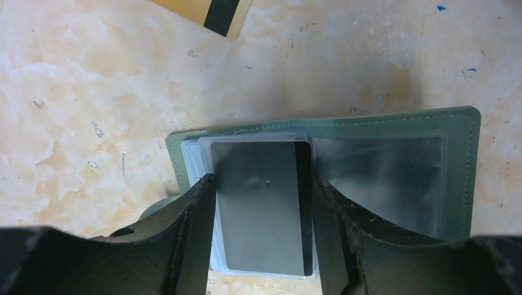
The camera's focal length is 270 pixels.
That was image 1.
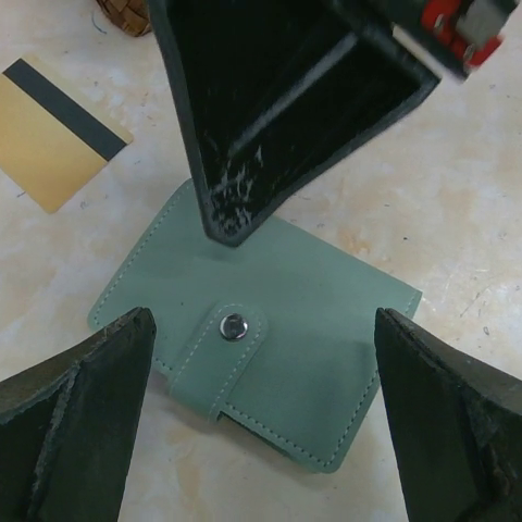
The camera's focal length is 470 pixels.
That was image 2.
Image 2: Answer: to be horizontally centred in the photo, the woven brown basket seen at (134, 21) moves right.
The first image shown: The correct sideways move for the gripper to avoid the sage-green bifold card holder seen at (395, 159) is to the left.
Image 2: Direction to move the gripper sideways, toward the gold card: left.
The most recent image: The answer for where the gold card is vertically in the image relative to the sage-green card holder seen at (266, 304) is up.
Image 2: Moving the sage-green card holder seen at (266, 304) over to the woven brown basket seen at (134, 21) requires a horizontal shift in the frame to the left.
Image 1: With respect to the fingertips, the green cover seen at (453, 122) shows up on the right side of the frame.
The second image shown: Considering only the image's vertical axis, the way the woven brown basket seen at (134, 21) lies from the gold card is up.
